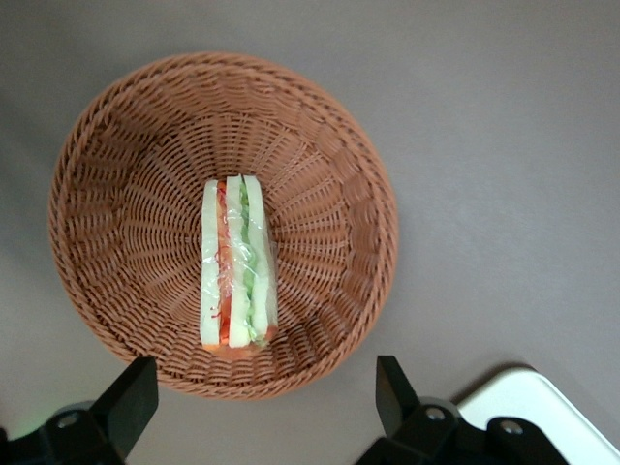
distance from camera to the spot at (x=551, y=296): 0.354 metres
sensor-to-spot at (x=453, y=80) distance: 0.316 metres
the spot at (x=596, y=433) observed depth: 0.380 metres
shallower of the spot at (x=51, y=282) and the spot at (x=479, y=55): the spot at (x=479, y=55)
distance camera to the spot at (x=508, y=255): 0.347 metres
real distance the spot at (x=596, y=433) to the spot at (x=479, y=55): 0.387 metres
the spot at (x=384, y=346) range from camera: 0.377 metres
